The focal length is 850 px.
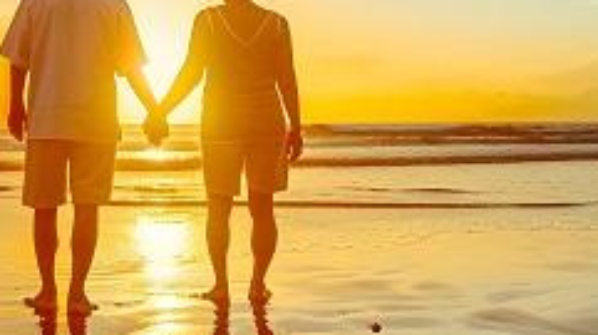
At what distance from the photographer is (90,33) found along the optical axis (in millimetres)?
5756

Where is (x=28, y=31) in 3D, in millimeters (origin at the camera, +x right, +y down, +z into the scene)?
(-1904, -954, 5764)

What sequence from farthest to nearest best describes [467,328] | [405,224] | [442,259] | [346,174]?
1. [346,174]
2. [405,224]
3. [442,259]
4. [467,328]

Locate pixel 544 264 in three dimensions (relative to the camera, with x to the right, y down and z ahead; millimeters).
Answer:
(2159, 843, 8378)

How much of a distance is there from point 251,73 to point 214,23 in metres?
0.47

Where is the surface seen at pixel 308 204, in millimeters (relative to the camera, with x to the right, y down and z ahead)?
(117, 581, 14037)

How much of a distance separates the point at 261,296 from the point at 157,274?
4.82 feet

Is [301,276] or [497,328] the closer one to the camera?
[497,328]

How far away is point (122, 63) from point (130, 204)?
792 cm

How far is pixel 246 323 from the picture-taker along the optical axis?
5.55 meters

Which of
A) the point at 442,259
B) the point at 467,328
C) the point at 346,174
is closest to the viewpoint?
the point at 467,328

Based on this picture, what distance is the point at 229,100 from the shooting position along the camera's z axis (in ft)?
21.1

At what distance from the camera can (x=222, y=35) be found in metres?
6.42

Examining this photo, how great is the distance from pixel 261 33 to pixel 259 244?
158 cm

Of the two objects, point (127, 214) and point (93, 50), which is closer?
point (93, 50)

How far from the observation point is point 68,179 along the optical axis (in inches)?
237

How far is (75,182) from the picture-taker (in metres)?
5.79

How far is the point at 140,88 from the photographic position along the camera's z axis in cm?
606

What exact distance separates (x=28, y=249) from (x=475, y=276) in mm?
4294

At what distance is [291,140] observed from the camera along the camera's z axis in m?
6.83

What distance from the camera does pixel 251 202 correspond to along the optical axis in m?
6.60

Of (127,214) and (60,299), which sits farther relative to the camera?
(127,214)

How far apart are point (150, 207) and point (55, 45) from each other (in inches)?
304
